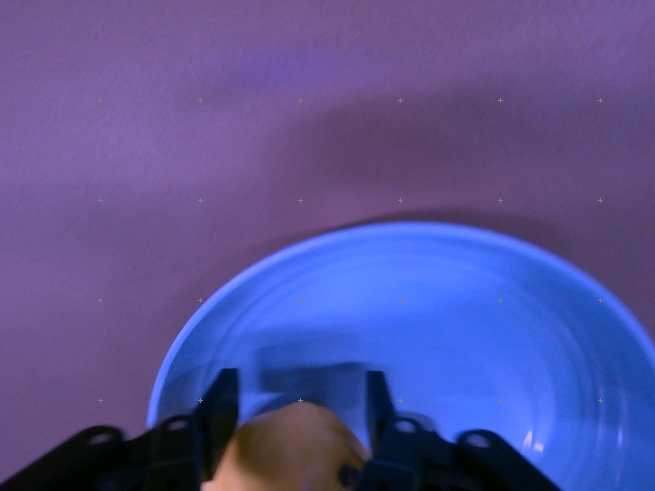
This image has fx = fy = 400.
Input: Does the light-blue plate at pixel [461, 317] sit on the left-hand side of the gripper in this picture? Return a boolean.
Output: false
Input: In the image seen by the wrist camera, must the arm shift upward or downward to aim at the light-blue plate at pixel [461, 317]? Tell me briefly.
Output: Move the hand up.
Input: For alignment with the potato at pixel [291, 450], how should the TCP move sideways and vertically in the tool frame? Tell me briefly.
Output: You'd go 0.3 cm left and 0.8 cm down.
